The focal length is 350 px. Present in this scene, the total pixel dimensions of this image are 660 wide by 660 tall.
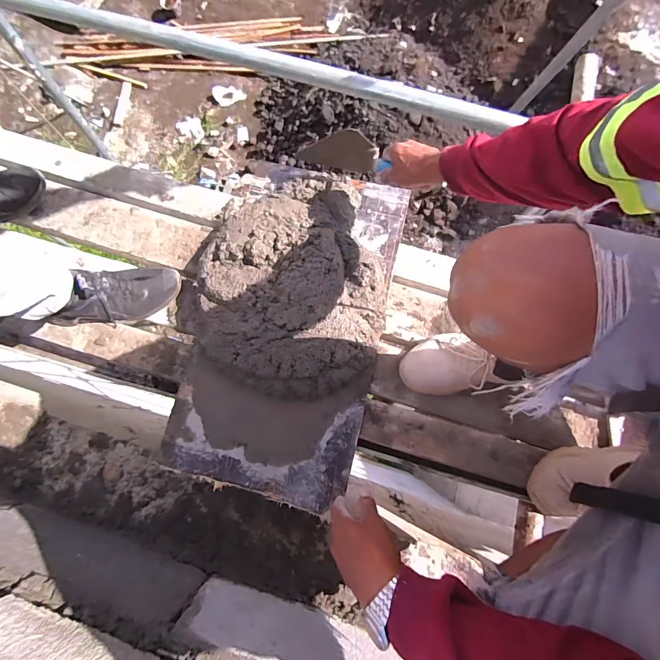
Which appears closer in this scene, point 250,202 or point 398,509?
point 250,202

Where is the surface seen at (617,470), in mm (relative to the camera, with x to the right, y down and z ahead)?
(458, 223, 563)

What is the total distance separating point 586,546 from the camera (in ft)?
1.270

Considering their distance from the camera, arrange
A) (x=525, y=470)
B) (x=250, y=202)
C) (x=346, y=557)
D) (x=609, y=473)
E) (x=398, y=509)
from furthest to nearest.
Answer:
(x=398, y=509) > (x=250, y=202) > (x=525, y=470) > (x=609, y=473) > (x=346, y=557)

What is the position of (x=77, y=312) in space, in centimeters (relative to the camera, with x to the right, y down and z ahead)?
(-50.8, -3.5, 71.1)

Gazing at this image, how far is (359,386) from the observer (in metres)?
0.686

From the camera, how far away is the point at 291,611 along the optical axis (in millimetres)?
638

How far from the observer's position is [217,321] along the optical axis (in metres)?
0.664

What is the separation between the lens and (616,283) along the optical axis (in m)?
0.234

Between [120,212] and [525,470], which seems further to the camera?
[120,212]

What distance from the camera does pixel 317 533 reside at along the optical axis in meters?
0.723

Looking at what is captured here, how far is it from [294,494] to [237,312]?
34.9cm

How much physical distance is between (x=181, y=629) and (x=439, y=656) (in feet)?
1.294

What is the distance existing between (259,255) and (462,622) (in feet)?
1.981

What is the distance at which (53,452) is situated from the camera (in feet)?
2.558

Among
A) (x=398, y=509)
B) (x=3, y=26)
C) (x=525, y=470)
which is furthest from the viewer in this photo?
(x=3, y=26)

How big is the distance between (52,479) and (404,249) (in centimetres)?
92.2

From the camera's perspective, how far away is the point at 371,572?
1.217 ft

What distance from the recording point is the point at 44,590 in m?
0.508

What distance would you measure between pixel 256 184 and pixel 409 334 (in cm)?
48.9

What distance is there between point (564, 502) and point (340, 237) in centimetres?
62.5

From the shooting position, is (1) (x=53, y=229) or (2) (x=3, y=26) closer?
(1) (x=53, y=229)

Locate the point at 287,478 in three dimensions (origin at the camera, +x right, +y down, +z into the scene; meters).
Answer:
(-0.079, 0.276, 0.654)
